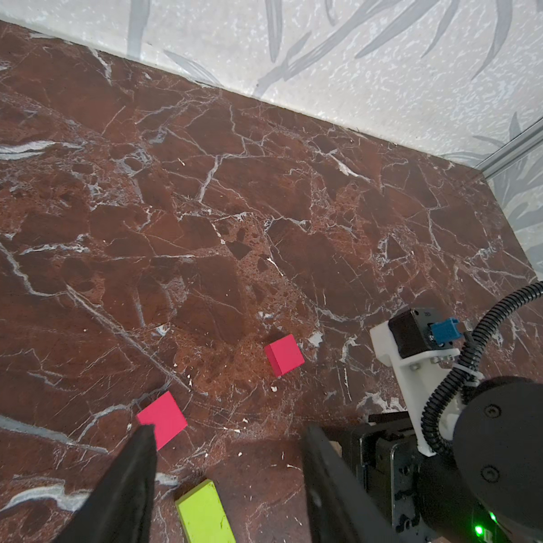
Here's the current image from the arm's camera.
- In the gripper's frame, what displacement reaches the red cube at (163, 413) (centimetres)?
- Move 5 centimetres left, 12 centimetres down and 11 centimetres forward.
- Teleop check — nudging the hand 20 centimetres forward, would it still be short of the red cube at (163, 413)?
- no
